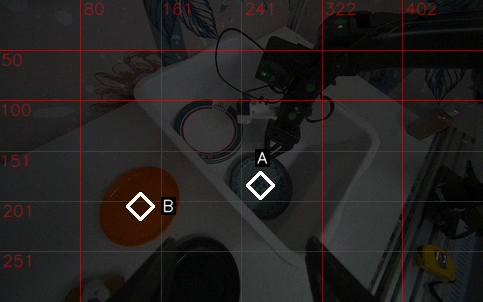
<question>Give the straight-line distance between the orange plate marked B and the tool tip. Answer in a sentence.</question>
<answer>The distance from the fingertips to the orange plate marked B is 34.9 centimeters.</answer>
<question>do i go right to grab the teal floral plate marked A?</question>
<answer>yes</answer>
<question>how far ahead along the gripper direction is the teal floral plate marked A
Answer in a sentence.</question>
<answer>The remaining forward travel before the fingers are even with the teal floral plate marked A is 27.1 centimeters.</answer>
